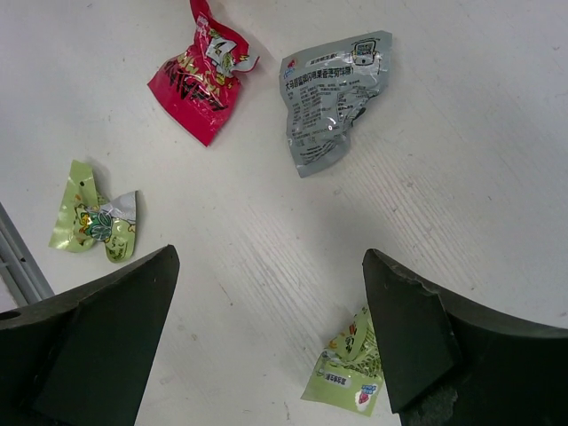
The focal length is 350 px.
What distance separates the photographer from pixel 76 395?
7.9cm

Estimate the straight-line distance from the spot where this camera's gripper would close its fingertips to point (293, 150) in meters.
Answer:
0.154

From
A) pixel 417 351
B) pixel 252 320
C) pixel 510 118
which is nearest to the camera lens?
pixel 417 351

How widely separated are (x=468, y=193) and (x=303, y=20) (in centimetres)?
19.2

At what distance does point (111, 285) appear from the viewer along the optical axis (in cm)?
9.9

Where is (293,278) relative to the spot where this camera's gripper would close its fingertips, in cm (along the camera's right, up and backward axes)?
(1.4, -3.4, -14.2)

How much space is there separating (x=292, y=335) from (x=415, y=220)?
0.453 ft

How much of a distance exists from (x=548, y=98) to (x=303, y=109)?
6.93 inches

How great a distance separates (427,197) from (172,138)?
0.224 meters

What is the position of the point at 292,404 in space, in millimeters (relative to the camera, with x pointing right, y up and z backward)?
(7, -158, -293)

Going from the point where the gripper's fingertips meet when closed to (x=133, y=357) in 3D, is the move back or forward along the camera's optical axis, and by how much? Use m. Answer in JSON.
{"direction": "back", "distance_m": 0.041}

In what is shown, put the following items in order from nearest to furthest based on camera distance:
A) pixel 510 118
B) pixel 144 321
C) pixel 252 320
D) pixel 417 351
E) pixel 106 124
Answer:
1. pixel 417 351
2. pixel 144 321
3. pixel 510 118
4. pixel 252 320
5. pixel 106 124

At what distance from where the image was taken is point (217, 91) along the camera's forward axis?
0.959 feet

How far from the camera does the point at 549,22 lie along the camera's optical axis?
0.246 metres

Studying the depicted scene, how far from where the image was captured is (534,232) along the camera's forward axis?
25.1 cm

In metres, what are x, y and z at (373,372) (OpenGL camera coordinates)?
(0.070, -0.122, -0.273)

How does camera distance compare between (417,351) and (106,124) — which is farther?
(106,124)

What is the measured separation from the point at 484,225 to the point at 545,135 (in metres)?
0.077

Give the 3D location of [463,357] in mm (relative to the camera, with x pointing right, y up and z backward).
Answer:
(36, -28, -69)

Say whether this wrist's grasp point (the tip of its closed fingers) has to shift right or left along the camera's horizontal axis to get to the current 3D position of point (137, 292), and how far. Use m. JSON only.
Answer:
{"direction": "left", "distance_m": 0.041}

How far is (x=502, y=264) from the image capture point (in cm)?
25.6

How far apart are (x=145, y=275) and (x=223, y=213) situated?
19.0 centimetres

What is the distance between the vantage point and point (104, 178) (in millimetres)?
332

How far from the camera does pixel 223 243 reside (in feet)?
1.002

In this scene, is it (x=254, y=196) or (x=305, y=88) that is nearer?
(x=305, y=88)

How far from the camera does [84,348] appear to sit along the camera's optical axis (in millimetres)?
82
